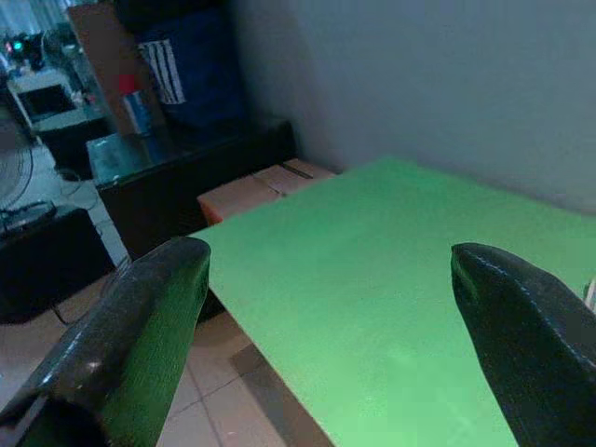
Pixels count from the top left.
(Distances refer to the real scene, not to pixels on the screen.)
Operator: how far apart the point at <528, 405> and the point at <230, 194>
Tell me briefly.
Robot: About 33.1 inches apart.
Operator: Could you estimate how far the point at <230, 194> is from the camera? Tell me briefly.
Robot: 34.5 inches.
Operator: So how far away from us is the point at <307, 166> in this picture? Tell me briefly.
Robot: The depth is 37.3 inches.
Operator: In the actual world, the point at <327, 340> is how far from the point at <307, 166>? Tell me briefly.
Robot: Straight line: 25.1 inches.
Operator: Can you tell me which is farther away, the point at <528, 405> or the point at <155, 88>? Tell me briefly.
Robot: The point at <155, 88> is the farther one.
